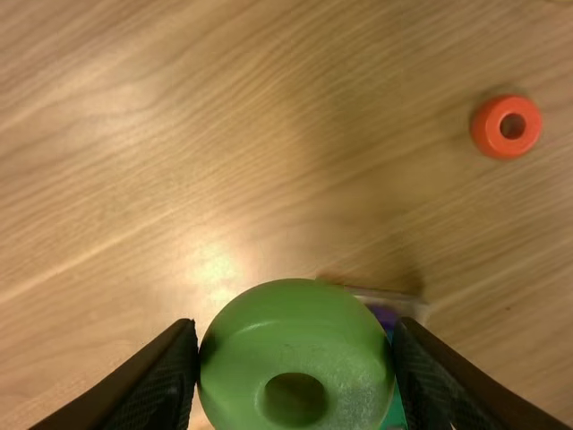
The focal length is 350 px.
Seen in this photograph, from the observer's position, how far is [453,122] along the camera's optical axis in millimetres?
247

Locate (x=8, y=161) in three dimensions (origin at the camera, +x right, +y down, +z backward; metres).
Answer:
(-0.203, -0.037, -0.250)

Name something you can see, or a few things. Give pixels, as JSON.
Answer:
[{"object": "light green ring", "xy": [295, 313]}]

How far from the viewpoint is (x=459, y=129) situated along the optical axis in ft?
0.814

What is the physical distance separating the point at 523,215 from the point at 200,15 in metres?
0.272

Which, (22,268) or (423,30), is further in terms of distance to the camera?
(22,268)

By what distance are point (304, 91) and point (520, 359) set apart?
271 mm

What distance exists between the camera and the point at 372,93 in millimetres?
243

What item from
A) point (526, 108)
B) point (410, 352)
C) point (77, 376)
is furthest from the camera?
point (77, 376)

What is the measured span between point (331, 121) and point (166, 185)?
127mm

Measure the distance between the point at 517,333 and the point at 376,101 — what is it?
215mm

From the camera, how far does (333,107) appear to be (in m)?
0.245

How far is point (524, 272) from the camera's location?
0.267m

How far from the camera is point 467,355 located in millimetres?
279

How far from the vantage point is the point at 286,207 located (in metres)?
0.258

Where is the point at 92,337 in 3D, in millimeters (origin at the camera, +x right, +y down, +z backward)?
(-157, 99, -276)

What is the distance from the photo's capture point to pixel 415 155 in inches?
9.89

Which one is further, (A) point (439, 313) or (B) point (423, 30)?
(A) point (439, 313)
